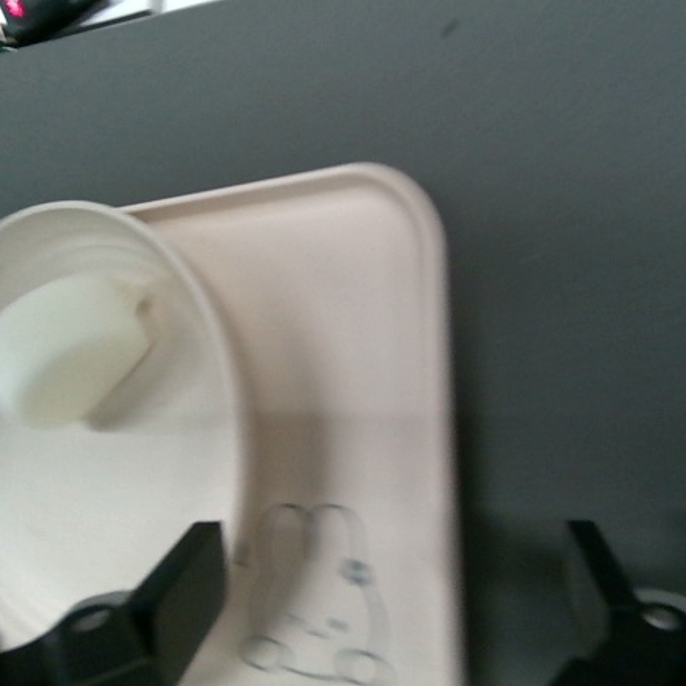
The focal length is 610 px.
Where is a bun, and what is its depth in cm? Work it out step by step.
Location: (68, 353)
Endpoints: (20, 297), (112, 389)
Apparent span = √((112 − 20)² + (389 − 297)²) = 130 px
Actual span ≈ 4.5 cm
Distance from the camera = focal length × actual span / apparent span = 610 × 4.5 / 130 = 21.1 cm
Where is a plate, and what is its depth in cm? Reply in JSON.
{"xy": [210, 310], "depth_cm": 23.0}
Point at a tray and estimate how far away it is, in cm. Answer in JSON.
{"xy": [371, 314], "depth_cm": 21.0}
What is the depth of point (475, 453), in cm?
19.8
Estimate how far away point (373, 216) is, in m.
0.211
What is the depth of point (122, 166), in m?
0.260
